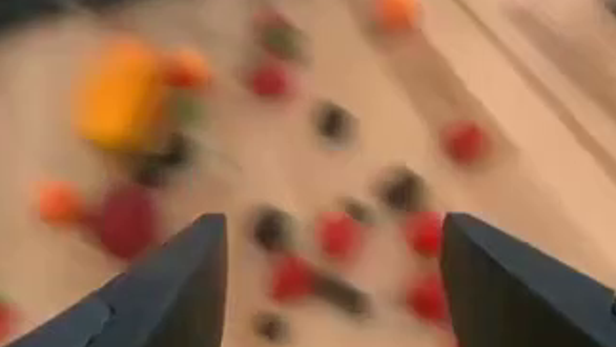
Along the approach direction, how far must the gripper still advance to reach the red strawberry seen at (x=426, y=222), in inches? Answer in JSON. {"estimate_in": 7.8}
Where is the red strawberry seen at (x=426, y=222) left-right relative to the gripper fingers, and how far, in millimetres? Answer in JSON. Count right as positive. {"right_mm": 63}
